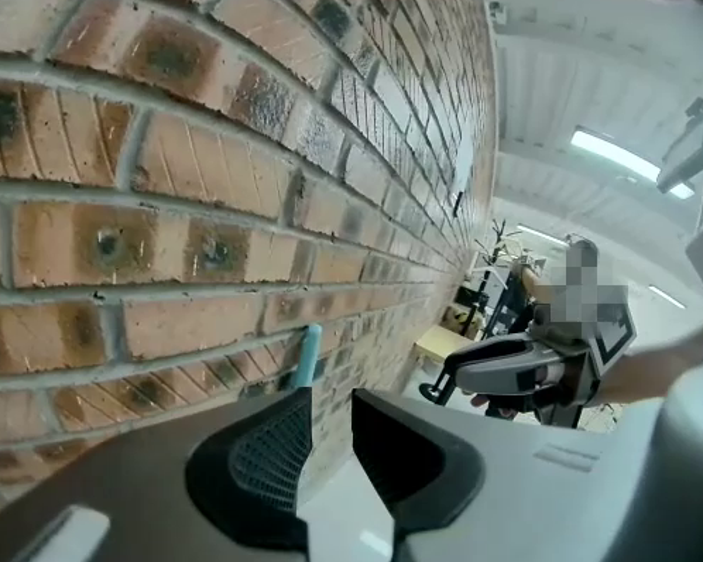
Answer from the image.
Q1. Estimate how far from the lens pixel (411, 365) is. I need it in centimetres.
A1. around 144.5 cm

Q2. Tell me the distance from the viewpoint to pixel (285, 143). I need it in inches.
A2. around 6.1 in

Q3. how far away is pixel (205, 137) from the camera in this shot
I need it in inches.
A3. around 4.1 in

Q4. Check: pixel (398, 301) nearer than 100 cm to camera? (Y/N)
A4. Y

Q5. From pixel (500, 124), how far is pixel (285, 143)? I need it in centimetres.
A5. around 295.5 cm

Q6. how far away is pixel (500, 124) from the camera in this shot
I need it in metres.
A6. around 1.863 m

